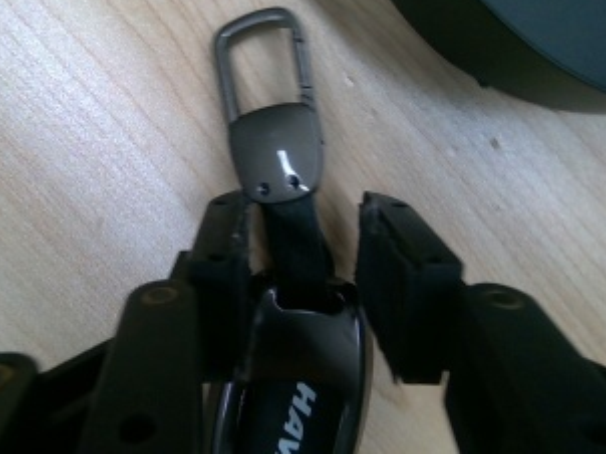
(1) how wide the key clip near (275, 133) is?
Solution: 21 mm
(2) How much distance separates the camera from the key clip near (275, 133)?
Solution: 93 mm
